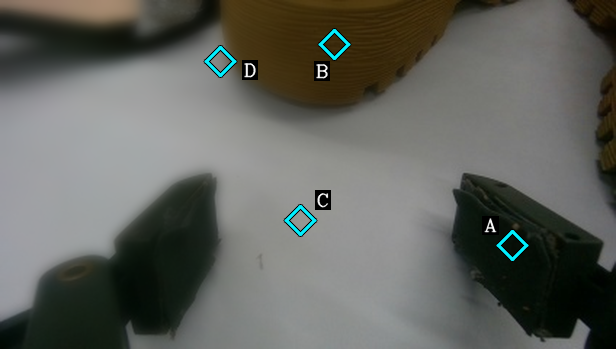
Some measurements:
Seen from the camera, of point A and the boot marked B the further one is the boot marked B.
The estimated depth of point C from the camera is 10.9 cm.
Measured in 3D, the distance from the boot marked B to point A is 8.3 cm.
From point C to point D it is 9.9 cm.
